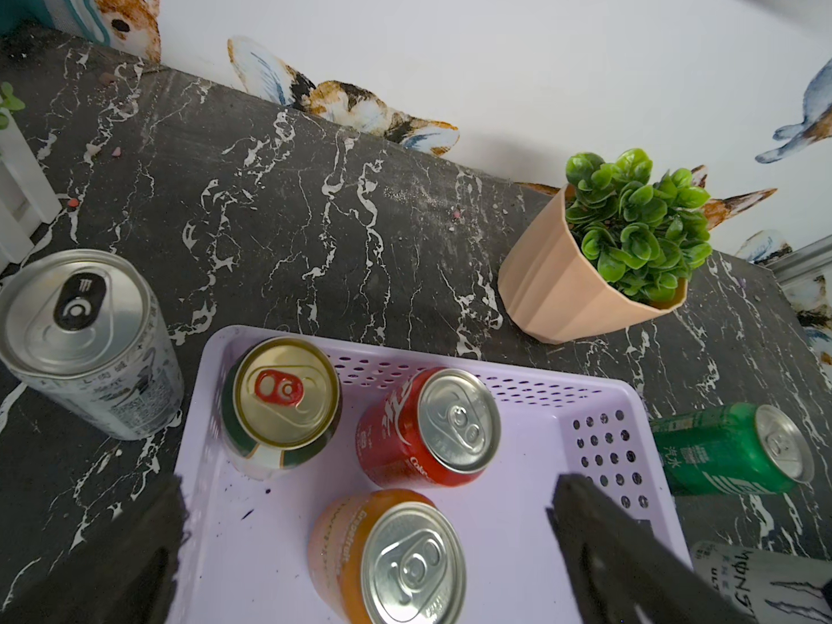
In this picture, the silver can seen at 80,339 is left of the gripper or right? Answer: Left.
To aim at the orange can seen at 384,551, where should the TCP go, across and up or down? Answer: 0.5 centimetres right / 10.3 centimetres down.
Within 2.8 centimetres, is the end effector aimed at the gold-topped can seen at 282,387? Write 1 for yes and 0 for no. Answer: 0
